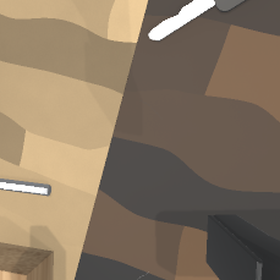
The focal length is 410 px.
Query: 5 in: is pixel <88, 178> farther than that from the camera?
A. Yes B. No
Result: A
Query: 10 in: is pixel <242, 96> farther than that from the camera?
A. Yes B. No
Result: B
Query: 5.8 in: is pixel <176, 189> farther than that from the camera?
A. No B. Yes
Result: B
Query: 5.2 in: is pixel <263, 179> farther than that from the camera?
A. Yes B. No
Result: A
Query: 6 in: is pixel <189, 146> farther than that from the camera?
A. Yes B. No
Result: A
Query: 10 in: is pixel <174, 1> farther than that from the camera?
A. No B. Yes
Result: A
